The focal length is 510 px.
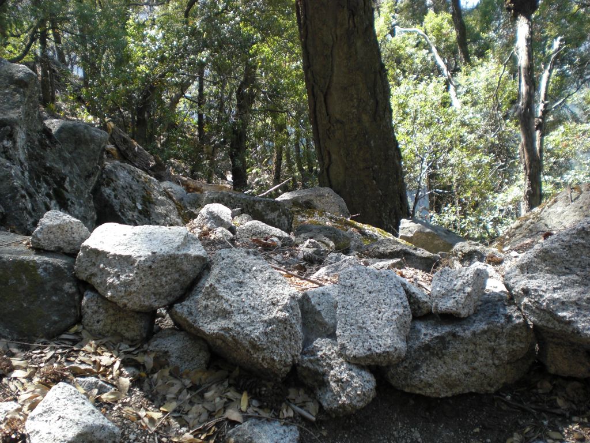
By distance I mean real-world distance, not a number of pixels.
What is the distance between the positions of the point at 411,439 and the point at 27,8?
1017cm

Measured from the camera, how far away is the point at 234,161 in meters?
10.3

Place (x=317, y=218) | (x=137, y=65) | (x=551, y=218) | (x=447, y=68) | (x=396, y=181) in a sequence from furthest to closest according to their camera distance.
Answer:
(x=447, y=68), (x=137, y=65), (x=396, y=181), (x=317, y=218), (x=551, y=218)

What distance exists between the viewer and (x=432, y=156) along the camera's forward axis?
9.38m

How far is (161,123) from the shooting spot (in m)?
9.55

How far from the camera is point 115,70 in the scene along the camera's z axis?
8766 mm

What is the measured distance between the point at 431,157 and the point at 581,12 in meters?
12.4

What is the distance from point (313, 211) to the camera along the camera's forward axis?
4586 millimetres

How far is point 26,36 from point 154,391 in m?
12.5

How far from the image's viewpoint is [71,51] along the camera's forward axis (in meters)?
10.2

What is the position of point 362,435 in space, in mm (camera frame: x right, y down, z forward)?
(257, 820, 1940)

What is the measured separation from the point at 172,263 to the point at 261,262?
360mm

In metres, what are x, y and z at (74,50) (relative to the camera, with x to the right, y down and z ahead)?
(-4.19, -3.25, 9.64)

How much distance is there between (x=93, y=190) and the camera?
304cm

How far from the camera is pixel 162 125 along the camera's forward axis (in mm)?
9547

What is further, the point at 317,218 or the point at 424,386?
the point at 317,218

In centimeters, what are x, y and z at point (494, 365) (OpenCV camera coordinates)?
(81, 59, 206)

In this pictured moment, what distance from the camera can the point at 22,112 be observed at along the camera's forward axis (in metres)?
2.61

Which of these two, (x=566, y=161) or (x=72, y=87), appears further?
(x=566, y=161)

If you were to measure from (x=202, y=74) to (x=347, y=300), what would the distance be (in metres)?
8.16

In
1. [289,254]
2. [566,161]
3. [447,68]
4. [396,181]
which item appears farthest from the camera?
[447,68]

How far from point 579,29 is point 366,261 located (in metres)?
18.5
